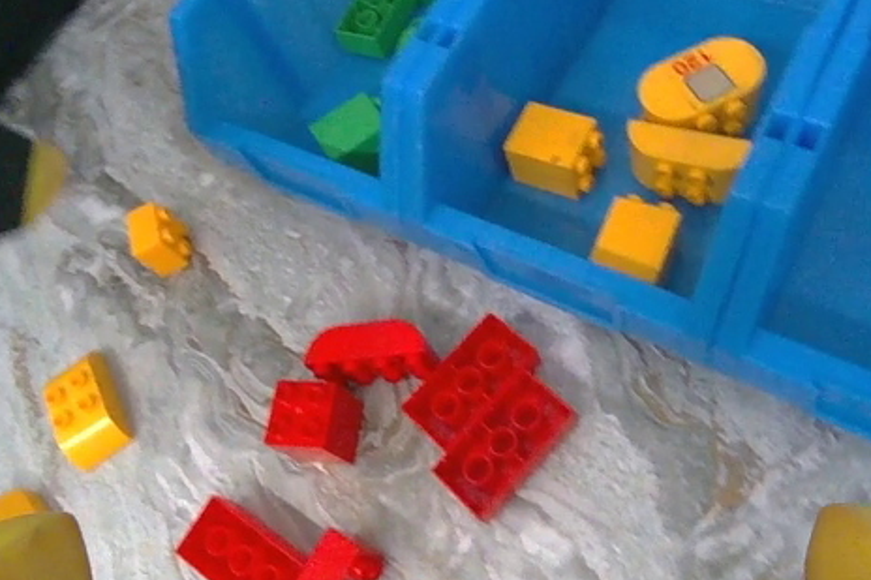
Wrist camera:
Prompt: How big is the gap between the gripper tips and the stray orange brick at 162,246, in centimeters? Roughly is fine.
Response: Around 37 centimetres

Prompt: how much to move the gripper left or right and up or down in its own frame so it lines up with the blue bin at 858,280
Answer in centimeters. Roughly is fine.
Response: Right: 19 centimetres, then down: 8 centimetres

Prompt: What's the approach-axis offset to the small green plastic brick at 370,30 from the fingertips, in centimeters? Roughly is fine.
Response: Around 42 centimetres

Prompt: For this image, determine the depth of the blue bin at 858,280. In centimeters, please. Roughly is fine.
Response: Around 34 centimetres

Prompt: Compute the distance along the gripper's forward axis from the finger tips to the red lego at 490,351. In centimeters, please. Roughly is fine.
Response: Around 23 centimetres

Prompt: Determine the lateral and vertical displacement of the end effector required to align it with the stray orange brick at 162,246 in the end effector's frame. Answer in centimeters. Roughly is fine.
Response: Left: 16 centimetres, then down: 10 centimetres

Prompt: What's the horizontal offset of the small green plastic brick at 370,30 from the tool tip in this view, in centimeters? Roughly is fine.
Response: Left: 4 centimetres

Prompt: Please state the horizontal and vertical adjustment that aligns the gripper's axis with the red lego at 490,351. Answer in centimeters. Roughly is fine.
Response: Right: 2 centimetres, then down: 12 centimetres

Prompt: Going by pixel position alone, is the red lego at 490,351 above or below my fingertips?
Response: Above

